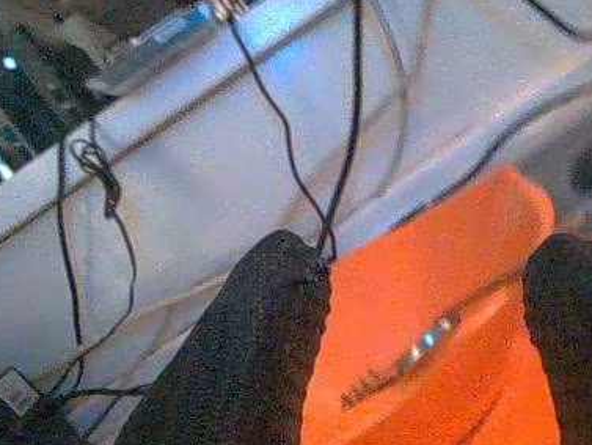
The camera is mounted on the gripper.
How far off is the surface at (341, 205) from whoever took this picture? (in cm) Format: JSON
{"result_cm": 57}
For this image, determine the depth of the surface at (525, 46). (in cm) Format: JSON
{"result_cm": 56}
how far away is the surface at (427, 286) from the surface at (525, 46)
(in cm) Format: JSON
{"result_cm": 34}
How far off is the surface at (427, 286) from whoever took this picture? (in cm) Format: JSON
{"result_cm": 33}
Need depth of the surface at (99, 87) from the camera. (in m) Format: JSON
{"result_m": 0.51}
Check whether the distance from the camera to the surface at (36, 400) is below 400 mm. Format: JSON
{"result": false}
